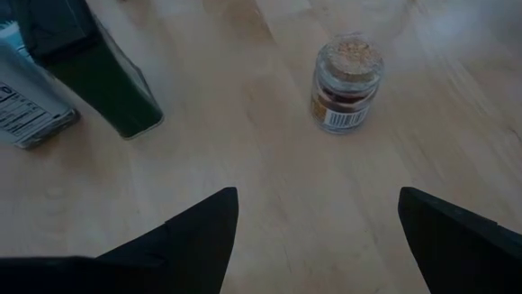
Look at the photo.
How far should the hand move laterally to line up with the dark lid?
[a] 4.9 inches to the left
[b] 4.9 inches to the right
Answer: a
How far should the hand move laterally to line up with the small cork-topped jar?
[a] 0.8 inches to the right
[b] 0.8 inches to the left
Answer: a
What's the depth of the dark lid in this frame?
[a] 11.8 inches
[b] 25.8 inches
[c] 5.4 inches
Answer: c
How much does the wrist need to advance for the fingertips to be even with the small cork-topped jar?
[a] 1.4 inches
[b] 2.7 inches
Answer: b
